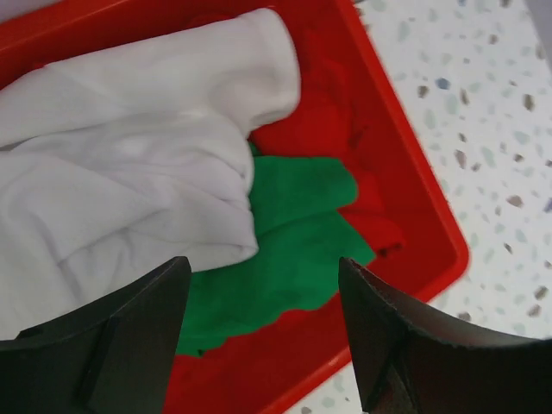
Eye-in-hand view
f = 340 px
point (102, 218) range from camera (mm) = 173
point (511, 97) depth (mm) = 373
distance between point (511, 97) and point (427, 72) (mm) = 113
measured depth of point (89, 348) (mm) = 69
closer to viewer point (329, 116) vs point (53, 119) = point (53, 119)
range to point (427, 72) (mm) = 343
